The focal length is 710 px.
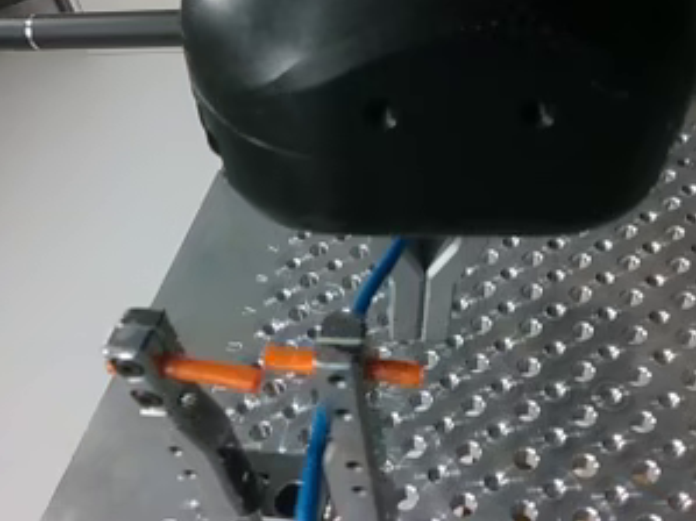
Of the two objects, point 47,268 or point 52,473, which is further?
point 47,268

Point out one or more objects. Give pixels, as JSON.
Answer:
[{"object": "clip", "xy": [343, 354]}]

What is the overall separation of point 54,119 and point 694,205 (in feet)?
5.741

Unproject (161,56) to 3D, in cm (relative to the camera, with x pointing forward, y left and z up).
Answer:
(193.6, 50.0, 54.7)

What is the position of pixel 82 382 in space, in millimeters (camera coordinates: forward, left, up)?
(1230, 457, -211)

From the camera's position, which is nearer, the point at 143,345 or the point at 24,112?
the point at 143,345

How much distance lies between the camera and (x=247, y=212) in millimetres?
371

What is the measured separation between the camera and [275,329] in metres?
0.315

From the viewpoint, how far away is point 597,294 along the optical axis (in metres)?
0.299

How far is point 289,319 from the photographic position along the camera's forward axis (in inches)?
12.36

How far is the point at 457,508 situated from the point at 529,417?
46 millimetres

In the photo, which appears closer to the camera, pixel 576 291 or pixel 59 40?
pixel 576 291

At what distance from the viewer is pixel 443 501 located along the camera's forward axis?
24.4 cm

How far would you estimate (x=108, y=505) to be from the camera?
0.862ft

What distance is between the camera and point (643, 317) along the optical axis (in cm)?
28.7

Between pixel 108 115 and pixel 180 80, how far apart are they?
0.667 ft

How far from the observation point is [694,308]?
0.286m

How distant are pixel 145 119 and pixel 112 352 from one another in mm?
1749
